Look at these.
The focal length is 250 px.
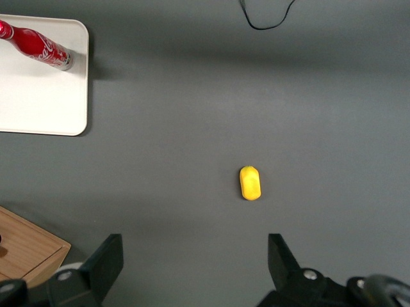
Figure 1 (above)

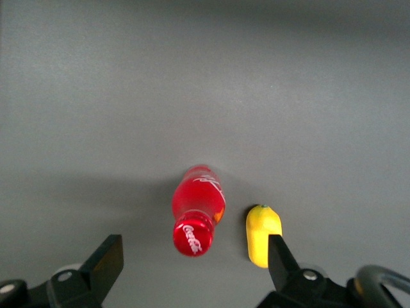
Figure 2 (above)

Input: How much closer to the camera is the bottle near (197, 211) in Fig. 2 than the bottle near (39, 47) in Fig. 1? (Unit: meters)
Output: 0.294 meters
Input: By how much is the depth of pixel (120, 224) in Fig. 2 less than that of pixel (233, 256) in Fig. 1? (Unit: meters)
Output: 0.282 meters
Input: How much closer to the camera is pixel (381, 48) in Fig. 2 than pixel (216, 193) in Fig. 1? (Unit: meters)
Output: 0.282 meters
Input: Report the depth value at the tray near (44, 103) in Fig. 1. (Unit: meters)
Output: approximately 0.585 meters
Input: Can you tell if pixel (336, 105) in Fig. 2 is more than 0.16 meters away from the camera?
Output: yes
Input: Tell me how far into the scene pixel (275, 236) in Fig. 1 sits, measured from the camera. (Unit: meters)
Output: approximately 0.129 meters
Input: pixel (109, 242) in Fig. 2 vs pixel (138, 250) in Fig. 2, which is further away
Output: pixel (138, 250) in Fig. 2
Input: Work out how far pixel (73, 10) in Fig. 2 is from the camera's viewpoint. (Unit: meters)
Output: approximately 0.323 meters
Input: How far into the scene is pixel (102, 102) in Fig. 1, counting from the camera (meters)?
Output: approximately 0.588 meters
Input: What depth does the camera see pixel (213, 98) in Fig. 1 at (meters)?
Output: approximately 0.592 meters
